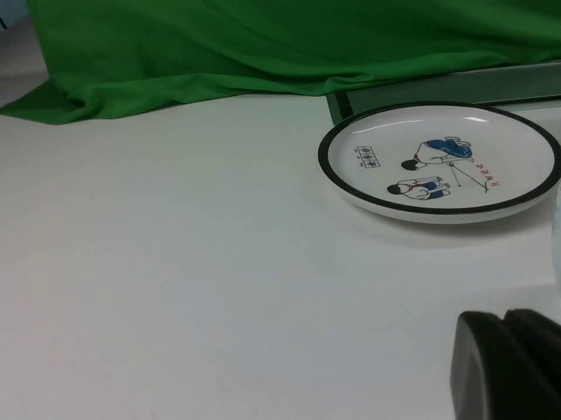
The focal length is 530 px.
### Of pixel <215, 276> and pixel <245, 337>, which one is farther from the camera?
Pixel <215, 276> is further away.

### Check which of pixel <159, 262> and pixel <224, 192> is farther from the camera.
That's pixel <224, 192>.

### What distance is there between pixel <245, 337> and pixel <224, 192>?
I'd say 6.6 inches.

